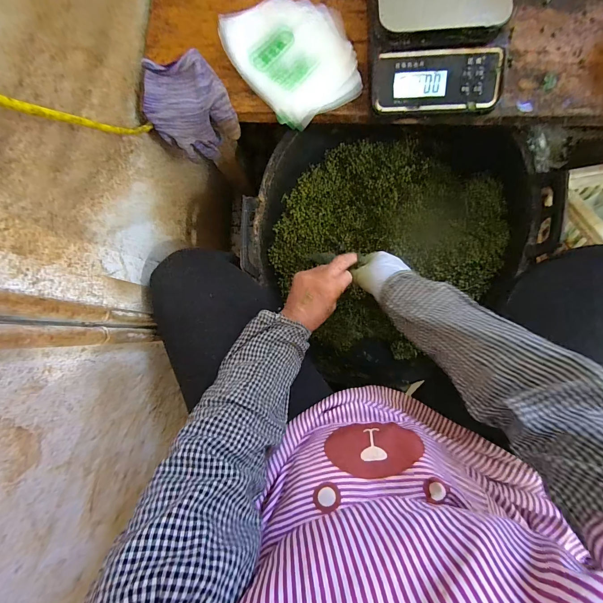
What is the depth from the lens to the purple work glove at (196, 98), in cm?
42.0
